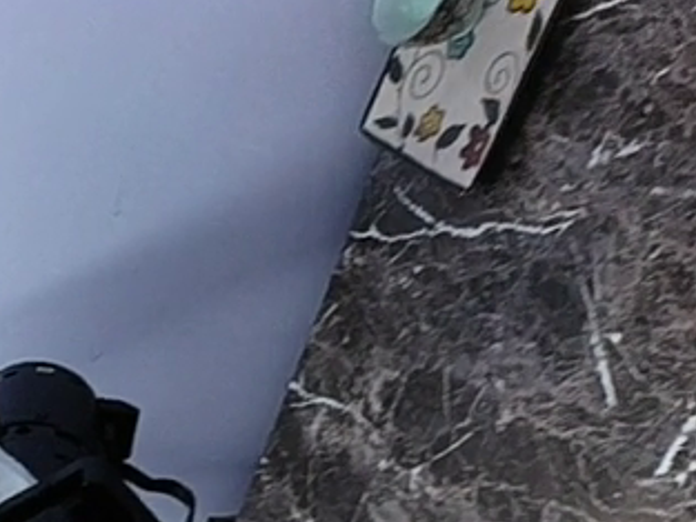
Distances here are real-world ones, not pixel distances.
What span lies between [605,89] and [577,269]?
0.130 metres

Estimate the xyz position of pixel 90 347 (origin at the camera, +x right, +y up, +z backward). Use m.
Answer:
(-0.248, -0.083, -0.702)

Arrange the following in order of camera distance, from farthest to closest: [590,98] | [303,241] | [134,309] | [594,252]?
1. [303,241]
2. [134,309]
3. [590,98]
4. [594,252]

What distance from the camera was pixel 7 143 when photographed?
2.060ft

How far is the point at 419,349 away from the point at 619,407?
205 millimetres

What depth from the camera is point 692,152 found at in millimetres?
431

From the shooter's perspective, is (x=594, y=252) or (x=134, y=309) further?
(x=134, y=309)

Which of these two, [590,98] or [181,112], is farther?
[181,112]

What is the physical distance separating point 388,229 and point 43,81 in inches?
13.35

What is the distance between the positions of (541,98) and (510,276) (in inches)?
5.48

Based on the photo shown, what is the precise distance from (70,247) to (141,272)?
7.4 centimetres

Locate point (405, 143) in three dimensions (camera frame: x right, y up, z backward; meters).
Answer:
(0.052, 0.105, -0.675)

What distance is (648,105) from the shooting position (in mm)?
470

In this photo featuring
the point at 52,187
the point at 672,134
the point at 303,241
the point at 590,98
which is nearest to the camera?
the point at 672,134

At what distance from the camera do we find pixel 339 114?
0.771m

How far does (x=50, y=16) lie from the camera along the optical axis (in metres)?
0.623

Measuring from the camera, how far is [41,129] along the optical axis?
64.0 centimetres

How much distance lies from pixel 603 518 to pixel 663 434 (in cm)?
6.0

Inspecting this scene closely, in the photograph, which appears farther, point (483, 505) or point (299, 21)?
point (299, 21)

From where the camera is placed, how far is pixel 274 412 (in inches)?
32.00

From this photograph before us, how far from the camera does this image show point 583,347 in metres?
0.463

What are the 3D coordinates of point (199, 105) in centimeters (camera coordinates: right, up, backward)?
(-13.9, 14.9, -70.4)

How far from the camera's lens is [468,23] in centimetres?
62.6
